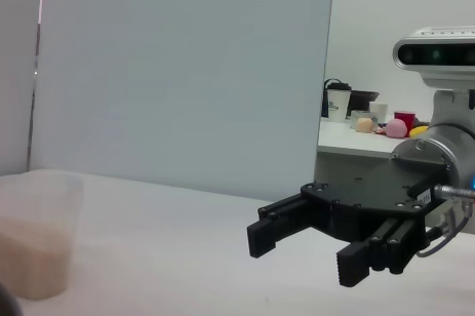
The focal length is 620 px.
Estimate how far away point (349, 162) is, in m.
1.582
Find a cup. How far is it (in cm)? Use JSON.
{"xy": [33, 231], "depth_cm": 45.8}
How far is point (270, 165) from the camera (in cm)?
79.6
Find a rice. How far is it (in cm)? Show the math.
Pixel: (29, 258)
Edge pixels: (24, 298), (29, 223)
Size in the image = √((29 - 24)² + (298 - 223)²) = 75 px
True size ≈ 5.4 cm
Distance from the camera = focal length · true size / size in the image = 620 · 5.4 / 75 = 44.6 cm
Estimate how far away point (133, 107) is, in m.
0.826
